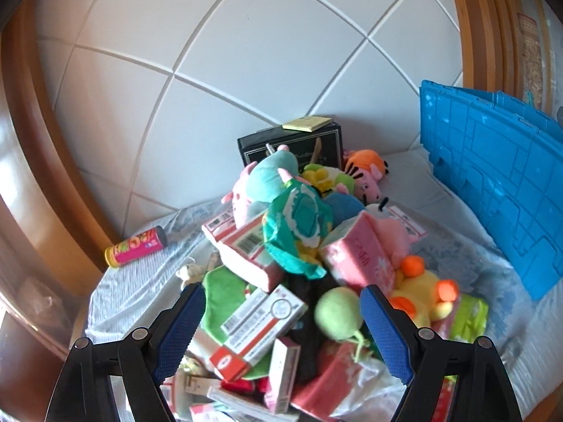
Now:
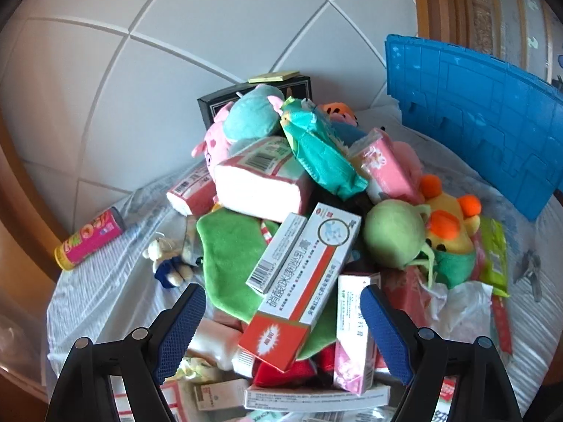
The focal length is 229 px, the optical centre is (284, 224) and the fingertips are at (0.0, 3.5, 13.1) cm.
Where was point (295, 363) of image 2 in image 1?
[241, 380]
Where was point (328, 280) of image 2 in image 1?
[267, 339]
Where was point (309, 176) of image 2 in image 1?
[278, 263]
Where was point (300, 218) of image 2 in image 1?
[263, 293]
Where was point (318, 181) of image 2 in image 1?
[284, 268]
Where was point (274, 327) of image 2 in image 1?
[229, 356]
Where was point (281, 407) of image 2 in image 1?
[228, 403]
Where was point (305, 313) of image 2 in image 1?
[247, 354]
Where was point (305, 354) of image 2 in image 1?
[247, 377]
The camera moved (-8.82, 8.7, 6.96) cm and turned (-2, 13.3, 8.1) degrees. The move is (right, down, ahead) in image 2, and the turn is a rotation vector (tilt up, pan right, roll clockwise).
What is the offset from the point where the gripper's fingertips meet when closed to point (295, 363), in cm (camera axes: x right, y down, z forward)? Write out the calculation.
In image 1: (241, 380)
Lens distortion: too large to triangulate
Estimated depth: about 16.3 cm
Right of the camera: about 0.9 cm
Down from the camera: about 11.5 cm
Offset = (right, down, depth) - fingertips = (0.9, 11.5, 16.3) - (0.0, 3.5, 13.1) = (0.9, 8.0, 3.2) cm
Between the fingers? no
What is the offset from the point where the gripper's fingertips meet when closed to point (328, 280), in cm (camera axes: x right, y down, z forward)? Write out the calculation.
In image 1: (267, 339)
Lens distortion: small
Corrected for the turn = (267, 339) rotated by (2, -13.3, -8.1) degrees = (229, 338)
Shift in x = 229 - 328 = -99 px
Pixels from centre = 229 - 284 = -55 px
Depth = (focal length * move right - pixels from centre * move ahead) / shift = (229 * (-8.82) - (-55) * 6.96) / (-99) = (-2019.78 - (-382.8)) / (-99) = -1636.98 / (-99) = 16.5 cm
Right of the camera: about 3.3 cm
Down from the camera: about 4.2 cm
Offset = (right, down, depth) - fingertips = (3.3, 4.2, 16.5) - (0.0, 3.5, 13.1) = (3.3, 0.7, 3.4) cm
Between the fingers? no
